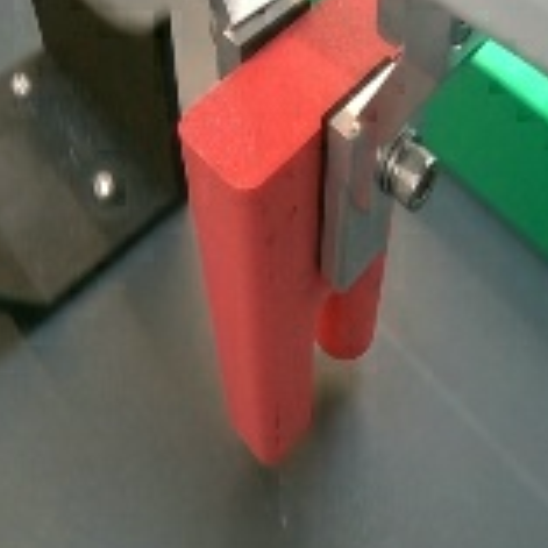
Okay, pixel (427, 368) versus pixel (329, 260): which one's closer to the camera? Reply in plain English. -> The nearer one is pixel (329, 260).
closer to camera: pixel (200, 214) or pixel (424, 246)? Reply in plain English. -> Closer: pixel (200, 214)
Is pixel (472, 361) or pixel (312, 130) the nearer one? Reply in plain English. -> Pretty sure it's pixel (312, 130).
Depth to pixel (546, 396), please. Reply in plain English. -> 222 millimeters, roughly.
